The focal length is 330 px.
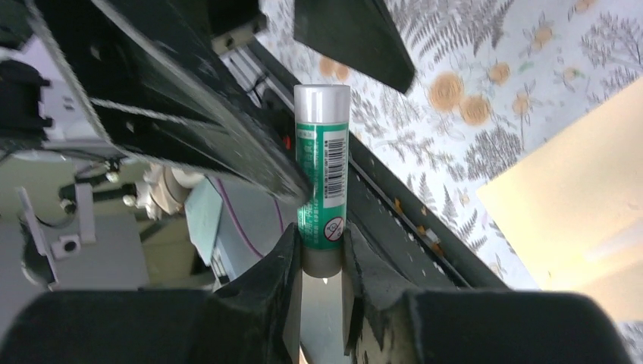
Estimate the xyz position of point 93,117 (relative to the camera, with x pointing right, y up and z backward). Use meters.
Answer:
(-0.082, 0.024, -0.115)

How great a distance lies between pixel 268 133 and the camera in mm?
103

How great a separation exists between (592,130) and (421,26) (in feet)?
0.68

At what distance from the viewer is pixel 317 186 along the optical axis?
0.12 m

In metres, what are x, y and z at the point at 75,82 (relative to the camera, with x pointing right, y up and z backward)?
(-0.081, 0.034, -0.105)

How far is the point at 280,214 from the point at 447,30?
0.42m

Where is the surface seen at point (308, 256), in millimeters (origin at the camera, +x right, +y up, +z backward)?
(-6, -28, -129)

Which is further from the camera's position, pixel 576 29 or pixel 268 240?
pixel 268 240

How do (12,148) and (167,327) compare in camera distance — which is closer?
(167,327)

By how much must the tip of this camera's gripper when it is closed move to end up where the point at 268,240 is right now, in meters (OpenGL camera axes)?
(-0.116, -0.095, -0.529)

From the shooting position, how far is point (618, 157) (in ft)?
0.80

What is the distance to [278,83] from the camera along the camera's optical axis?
2.020 feet

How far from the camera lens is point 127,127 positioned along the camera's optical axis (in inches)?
4.87

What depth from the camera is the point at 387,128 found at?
0.42 m

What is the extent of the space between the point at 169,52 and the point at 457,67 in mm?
323

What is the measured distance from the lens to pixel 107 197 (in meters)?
1.31

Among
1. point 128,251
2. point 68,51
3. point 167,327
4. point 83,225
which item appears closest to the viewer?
point 167,327

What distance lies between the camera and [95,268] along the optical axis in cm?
223.3

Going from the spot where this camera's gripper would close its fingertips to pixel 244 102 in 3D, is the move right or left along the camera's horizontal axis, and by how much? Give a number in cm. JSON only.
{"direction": "left", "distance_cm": 2.3}

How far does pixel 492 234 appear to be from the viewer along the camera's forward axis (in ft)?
1.06

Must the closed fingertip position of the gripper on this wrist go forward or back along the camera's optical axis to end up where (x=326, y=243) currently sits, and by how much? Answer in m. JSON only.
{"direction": "back", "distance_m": 0.023}

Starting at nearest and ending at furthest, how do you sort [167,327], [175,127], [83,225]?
1. [167,327]
2. [175,127]
3. [83,225]

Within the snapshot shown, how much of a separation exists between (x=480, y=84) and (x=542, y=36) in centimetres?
6.2

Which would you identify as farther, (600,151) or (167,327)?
(600,151)

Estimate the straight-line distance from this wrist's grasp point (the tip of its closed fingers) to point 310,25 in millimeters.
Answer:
108

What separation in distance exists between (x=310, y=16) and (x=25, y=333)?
0.18 meters

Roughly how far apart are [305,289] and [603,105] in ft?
1.57
